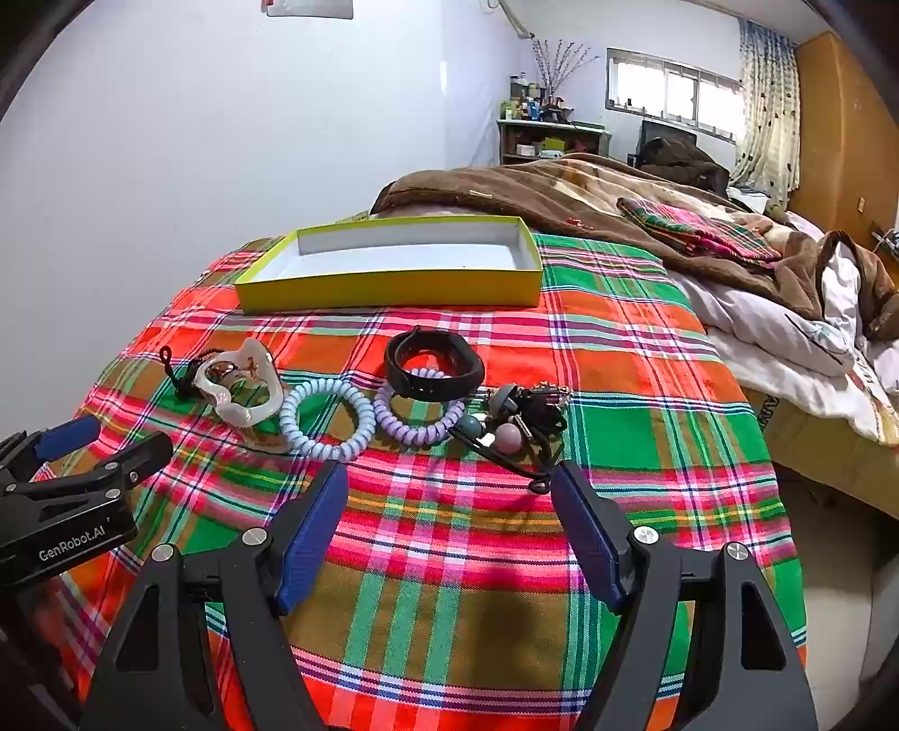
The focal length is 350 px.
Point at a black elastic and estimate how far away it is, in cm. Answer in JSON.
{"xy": [404, 346], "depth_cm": 21.3}
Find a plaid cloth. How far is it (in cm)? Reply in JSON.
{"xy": [450, 608], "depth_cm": 11.4}
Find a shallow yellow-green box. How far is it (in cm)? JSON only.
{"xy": [435, 278], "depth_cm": 26.1}
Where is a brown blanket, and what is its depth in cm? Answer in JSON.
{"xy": [569, 196], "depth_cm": 62.9}
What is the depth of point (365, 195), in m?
1.247
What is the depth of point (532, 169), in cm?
72.5
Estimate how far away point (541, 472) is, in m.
0.157
